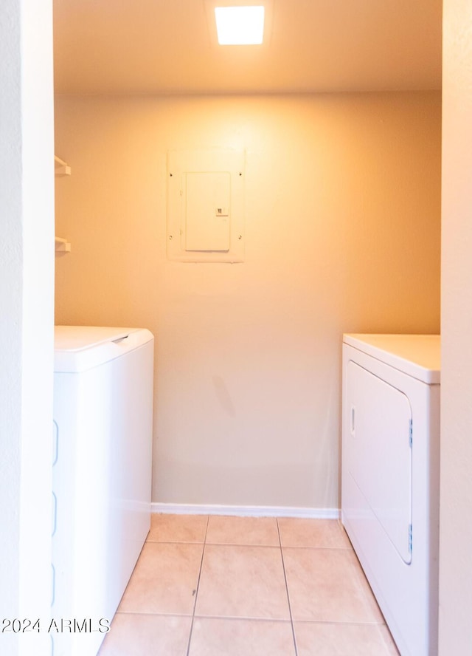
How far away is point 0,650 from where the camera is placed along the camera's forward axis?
2.35ft

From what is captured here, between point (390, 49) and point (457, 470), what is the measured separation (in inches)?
66.0

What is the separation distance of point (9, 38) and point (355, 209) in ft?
5.19

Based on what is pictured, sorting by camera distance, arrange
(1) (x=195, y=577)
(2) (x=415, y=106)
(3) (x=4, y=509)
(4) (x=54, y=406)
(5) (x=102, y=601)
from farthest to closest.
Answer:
(2) (x=415, y=106)
(1) (x=195, y=577)
(5) (x=102, y=601)
(4) (x=54, y=406)
(3) (x=4, y=509)

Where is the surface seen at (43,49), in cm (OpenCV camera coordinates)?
(-41, -59, 76)

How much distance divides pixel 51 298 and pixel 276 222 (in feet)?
4.30

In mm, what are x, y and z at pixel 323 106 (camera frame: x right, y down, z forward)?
(450, -1138, 1842)

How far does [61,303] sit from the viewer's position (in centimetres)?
193

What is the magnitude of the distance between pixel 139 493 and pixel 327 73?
6.88 feet

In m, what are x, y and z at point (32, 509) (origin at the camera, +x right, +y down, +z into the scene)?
(-0.43, 0.38, 0.76)

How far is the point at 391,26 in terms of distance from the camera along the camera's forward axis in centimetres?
140

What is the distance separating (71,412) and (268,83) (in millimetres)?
1750

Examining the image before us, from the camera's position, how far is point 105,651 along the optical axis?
1131 mm

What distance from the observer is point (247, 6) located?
1.33 metres

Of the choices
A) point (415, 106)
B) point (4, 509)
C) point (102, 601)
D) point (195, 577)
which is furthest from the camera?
point (415, 106)

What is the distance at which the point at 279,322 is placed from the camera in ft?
6.19

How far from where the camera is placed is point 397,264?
6.13 ft

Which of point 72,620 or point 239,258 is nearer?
point 72,620

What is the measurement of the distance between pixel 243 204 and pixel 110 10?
908 millimetres

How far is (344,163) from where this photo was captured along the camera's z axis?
1850 mm

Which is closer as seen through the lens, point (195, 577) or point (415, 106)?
point (195, 577)

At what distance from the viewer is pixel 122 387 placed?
130 cm

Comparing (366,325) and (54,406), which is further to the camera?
(366,325)
